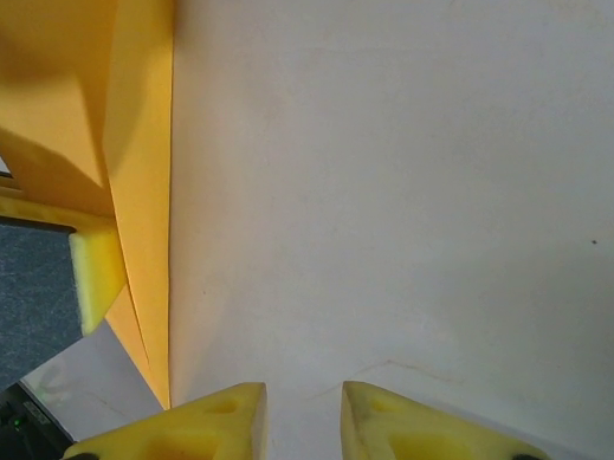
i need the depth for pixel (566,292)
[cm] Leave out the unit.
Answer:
8.6
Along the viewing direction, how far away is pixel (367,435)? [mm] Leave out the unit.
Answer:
69
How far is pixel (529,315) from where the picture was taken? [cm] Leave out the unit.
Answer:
9.1
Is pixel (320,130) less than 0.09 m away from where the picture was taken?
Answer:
No.
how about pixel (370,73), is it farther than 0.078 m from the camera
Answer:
Yes.
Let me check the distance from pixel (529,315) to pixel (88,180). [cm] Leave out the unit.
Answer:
13.4
